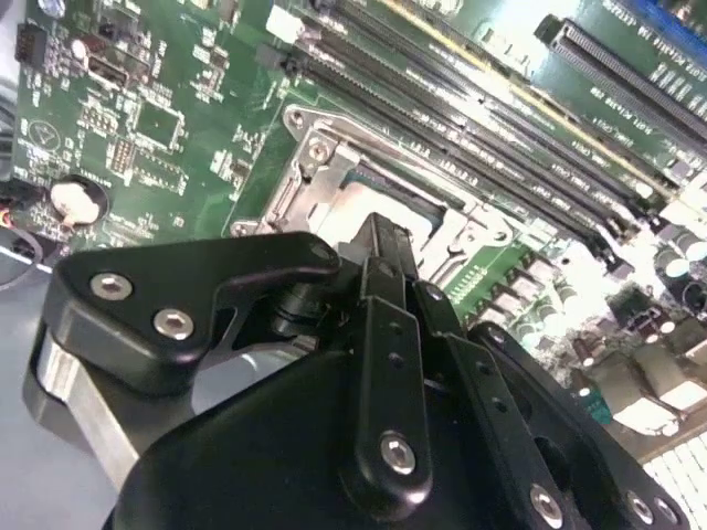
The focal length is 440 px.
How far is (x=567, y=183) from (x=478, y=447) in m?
0.125

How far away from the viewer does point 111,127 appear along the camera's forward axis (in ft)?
0.557

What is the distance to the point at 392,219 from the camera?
0.175 m

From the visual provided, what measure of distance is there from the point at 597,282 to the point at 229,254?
0.553 feet

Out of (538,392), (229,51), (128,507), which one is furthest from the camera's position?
(229,51)

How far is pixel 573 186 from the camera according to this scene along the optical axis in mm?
166

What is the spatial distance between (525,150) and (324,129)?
7.4 cm

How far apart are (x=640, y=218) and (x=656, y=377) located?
0.083 m

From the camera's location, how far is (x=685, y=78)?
0.143 metres

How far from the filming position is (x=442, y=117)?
0.510 ft

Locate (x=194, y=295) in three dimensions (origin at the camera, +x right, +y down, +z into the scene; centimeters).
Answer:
(-2.8, 0.6, 7.8)

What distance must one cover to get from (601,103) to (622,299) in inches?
3.68

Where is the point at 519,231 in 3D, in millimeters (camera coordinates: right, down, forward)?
(70, -13, 181)

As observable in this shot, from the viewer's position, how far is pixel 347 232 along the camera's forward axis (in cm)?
18.0

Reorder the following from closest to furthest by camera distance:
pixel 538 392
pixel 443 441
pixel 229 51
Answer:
pixel 443 441 < pixel 538 392 < pixel 229 51

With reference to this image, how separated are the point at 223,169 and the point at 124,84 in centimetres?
4.5

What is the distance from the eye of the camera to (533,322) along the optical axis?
0.683 ft

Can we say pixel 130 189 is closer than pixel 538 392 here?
No

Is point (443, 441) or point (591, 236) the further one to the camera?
point (591, 236)

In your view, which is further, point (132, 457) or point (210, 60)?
point (210, 60)

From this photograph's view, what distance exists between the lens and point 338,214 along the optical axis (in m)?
0.176

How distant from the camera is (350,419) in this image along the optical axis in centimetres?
6.9

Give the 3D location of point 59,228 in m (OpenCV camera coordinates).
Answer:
(-0.135, -0.016, 0.199)
